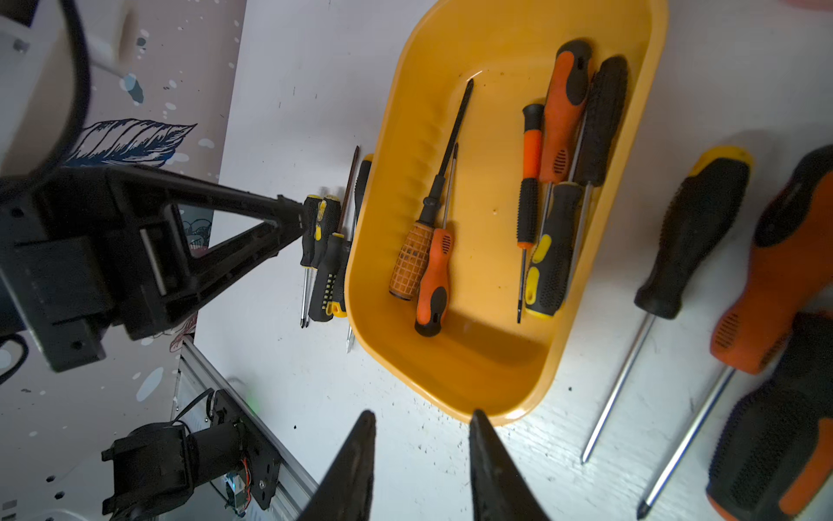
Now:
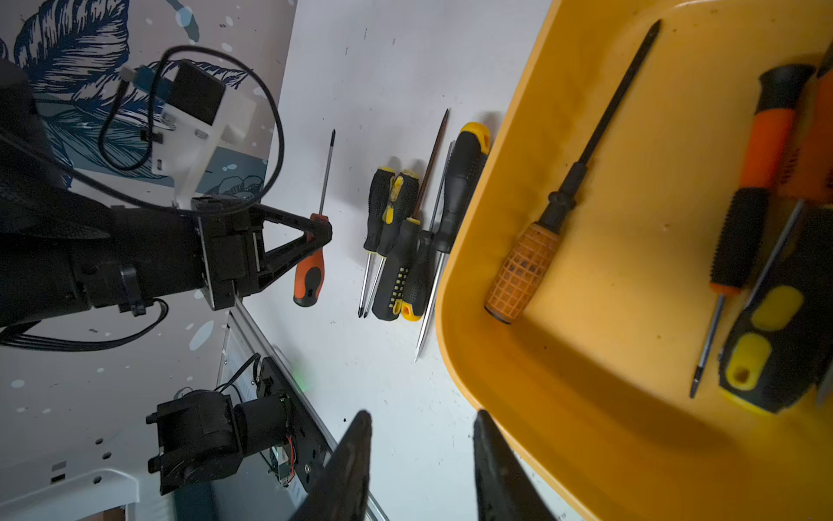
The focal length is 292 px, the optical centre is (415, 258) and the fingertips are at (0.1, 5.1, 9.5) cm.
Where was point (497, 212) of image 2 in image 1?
[387, 215]
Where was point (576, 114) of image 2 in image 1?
[435, 143]
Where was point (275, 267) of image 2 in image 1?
[222, 271]
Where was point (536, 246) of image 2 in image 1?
[416, 237]
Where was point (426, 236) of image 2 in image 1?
[347, 245]
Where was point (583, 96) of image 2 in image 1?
[438, 130]
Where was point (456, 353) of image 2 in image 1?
[367, 331]
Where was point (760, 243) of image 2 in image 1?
[537, 213]
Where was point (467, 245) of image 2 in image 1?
[363, 240]
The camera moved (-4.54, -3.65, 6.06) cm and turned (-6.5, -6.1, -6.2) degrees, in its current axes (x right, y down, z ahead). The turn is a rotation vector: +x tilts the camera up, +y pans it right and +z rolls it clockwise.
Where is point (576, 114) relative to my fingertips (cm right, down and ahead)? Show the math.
Match in image 1: (435, 143)
Lens distortion: small
Without the rotation = (435, 143) rotated by (6.5, 6.1, 6.2) degrees = (484, 105)
Shift in x = 484 - 576 = -92 px
Pixels from centre = 484 - 415 = 69 px
Depth = (focal length · move right - pixels from centre · move ahead) / shift = (292 · (-4.54) - 69 · 6.06) / (-92) = (-1325.68 - 418.14) / (-92) = -1743.82 / (-92) = 19.0 cm
Right of the camera ≈ 10.4 cm
Down from the camera ≈ -8.7 cm
Offset = (right, down, depth) - fingertips = (10.4, -8.7, 19.0) - (0.1, 5.1, 9.5) = (10.3, -13.8, 9.5) cm
Between the fingers? no
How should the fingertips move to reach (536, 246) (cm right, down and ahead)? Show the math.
Match in image 1: (416, 237)
Lens distortion: small
Without the rotation = (416, 237) rotated by (6.5, 6.1, 6.2) degrees = (452, 205)
Shift in x = 452 - 536 = -84 px
Pixels from centre = 452 - 415 = 37 px
Depth = (focal length · move right - pixels from centre · move ahead) / shift = (292 · (-4.54) - 37 · 6.06) / (-84) = (-1325.68 - 224.22) / (-84) = -1549.9 / (-84) = 18.5 cm
Right of the camera = (x - centre x) · depth / focal length = (536 - 415) · 18.5 / 292 = 7.7 cm
Down from the camera = (y - centre y) · depth / focal length = (246 - 258) · 18.5 / 292 = -0.8 cm
Offset = (right, down, depth) - fingertips = (7.7, -0.8, 18.5) - (0.1, 5.1, 9.5) = (7.6, -5.9, 9.0) cm
Between the fingers? no
